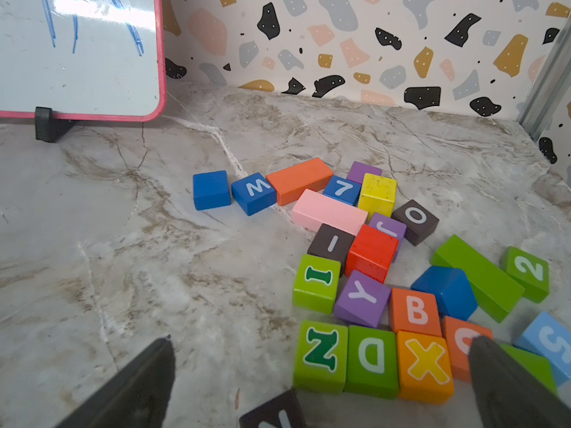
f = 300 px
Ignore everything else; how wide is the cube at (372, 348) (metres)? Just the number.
0.029
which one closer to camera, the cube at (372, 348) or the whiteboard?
cube
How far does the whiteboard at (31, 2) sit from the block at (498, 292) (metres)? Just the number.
0.476
